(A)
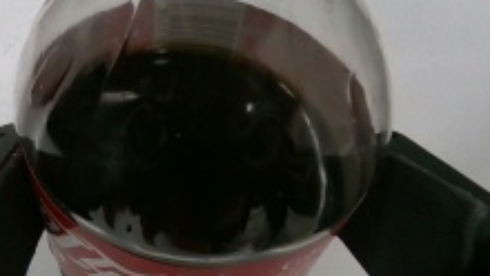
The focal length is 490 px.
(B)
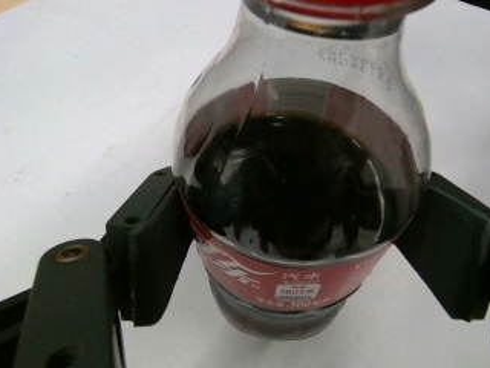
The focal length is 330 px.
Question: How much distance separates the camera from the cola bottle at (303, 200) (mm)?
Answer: About 68 millimetres

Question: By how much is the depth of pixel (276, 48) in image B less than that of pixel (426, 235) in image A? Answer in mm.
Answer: 30 millimetres

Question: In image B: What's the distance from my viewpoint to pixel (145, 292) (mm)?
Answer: About 76 millimetres

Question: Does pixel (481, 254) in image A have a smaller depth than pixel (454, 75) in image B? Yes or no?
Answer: Yes

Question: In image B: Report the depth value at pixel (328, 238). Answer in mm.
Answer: About 69 millimetres

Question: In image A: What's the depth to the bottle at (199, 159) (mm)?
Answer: About 70 millimetres

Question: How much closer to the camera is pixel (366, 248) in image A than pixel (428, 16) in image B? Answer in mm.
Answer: 246 millimetres

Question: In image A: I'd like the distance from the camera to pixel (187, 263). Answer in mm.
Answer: About 73 millimetres

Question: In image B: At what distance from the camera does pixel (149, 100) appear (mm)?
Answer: About 277 millimetres

